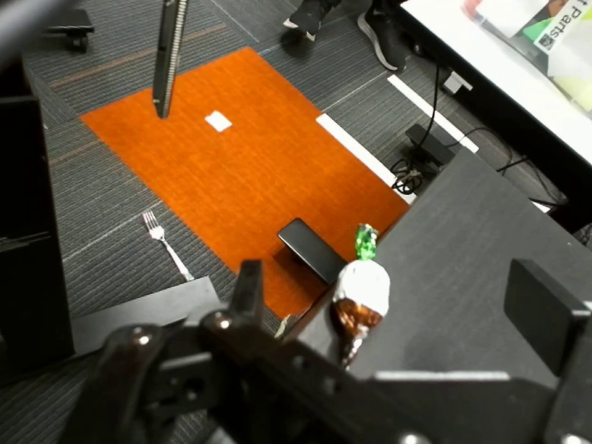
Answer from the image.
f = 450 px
nearer item, the sweet located at <361, 298> vs the table located at <454, 247> = the sweet
the spot at pixel <572, 132> vs the spot at pixel <468, 325> depth delta = 33.2 cm
the spot at pixel <341, 39> z distance from camera = 166.9 cm
the spot at pixel <358, 201> distance to camera = 127.4 cm
distance camera to the spot at pixel <179, 153> = 114.1 cm
